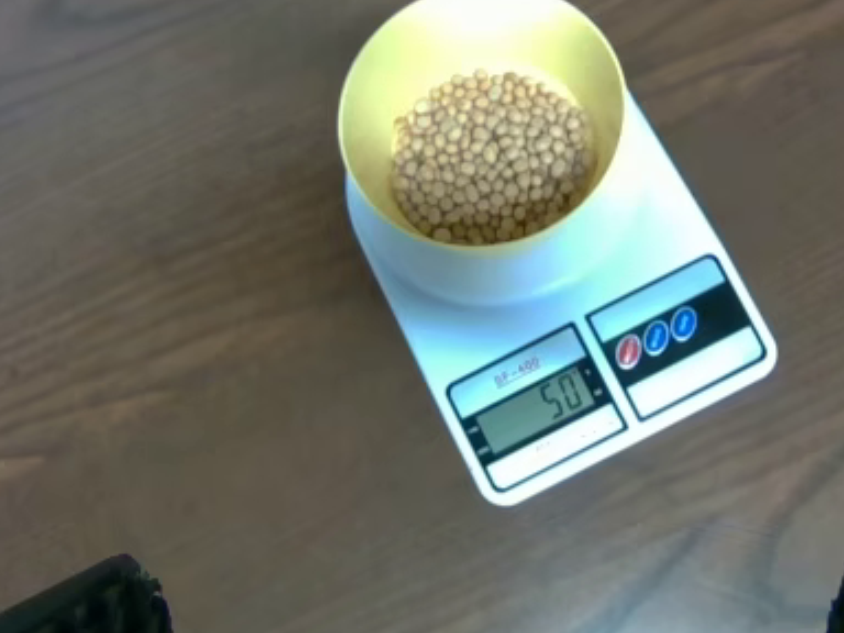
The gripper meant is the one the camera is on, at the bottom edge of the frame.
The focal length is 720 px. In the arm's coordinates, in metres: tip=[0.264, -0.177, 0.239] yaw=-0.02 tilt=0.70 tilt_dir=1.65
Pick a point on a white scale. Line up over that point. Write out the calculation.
White scale: at (568, 370)
Where the gripper would land: (540, 552)
Gap right in the image ≈ 0.013 m
Gap up in the image ≈ 0.081 m
Image right, in the arm's axes = (cos(yaw), sin(yaw)) = (cos(-0.02), sin(-0.02)) = (1.000, -0.020)
Image up, in the arm's axes = (-sin(yaw), cos(yaw)) = (0.020, 1.000)
Move = gap right × image right + gap up × image up = 0.013 × (1.000, -0.020) + 0.081 × (0.020, 1.000) = (0.015, 0.081) m
New position = tip + move = (0.264, -0.177) + (0.015, 0.081) = (0.279, -0.096) m
Distance to move = √(0.015² + 0.081²) = 0.082 m
Lined up before moving (within 0.02 m)? 0.082 ≥ 0.02, so no
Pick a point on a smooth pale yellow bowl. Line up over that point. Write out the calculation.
Smooth pale yellow bowl: at (504, 27)
Where the gripper would land: (540, 552)
Gap right in the image ≈ -0.015 m
Gap up in the image ≈ 0.226 m
Image right, in the arm's axes = (cos(yaw), sin(yaw)) = (cos(-0.02), sin(-0.02)) = (1.000, -0.020)
Image up, in the arm's axes = (-sin(yaw), cos(yaw)) = (0.020, 1.000)
Move = gap right × image right + gap up × image up = -0.015 × (1.000, -0.020) + 0.226 × (0.020, 1.000) = (-0.010, 0.226) m
New position = tip + move = (0.264, -0.177) + (-0.010, 0.226) = (0.254, 0.049) m
Distance to move = √((-0.010)² + 0.226²) = 0.226 m
Lined up before moving (within 0.02 m)? 0.226 ≥ 0.02, so no
